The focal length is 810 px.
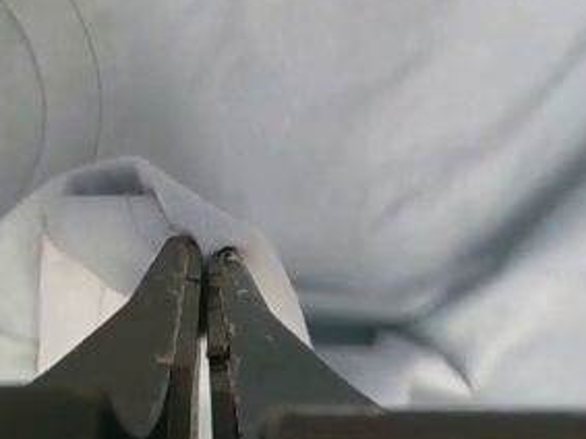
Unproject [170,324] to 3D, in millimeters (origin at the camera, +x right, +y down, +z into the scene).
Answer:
(-15, 13, 101)

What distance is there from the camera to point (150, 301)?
11.0cm

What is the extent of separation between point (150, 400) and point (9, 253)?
179mm

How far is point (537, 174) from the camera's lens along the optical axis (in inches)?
13.76

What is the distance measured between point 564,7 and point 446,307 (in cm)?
13.4

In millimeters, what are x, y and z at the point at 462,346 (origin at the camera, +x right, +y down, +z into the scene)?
(72, 54, 359)

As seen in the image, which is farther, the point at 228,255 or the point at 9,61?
the point at 9,61

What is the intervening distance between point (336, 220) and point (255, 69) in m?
0.071

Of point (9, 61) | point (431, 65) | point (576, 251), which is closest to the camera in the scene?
point (9, 61)

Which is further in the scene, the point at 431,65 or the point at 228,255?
the point at 431,65

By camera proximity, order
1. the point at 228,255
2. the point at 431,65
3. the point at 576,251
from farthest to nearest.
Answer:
the point at 576,251, the point at 431,65, the point at 228,255

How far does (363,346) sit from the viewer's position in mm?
355

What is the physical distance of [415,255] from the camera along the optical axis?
348 mm

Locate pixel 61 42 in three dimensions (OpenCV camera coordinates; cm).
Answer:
(-9.1, -7.0, 30.7)

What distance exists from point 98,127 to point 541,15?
0.188 metres

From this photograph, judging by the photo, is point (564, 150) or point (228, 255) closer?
point (228, 255)

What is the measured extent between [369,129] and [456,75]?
42 millimetres

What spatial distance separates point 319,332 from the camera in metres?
0.351

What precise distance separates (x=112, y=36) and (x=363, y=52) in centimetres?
10.1

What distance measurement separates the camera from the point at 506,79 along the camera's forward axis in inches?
13.40

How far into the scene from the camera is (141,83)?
31.7 centimetres

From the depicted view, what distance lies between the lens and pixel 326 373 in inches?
3.51

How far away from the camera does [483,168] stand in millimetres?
346
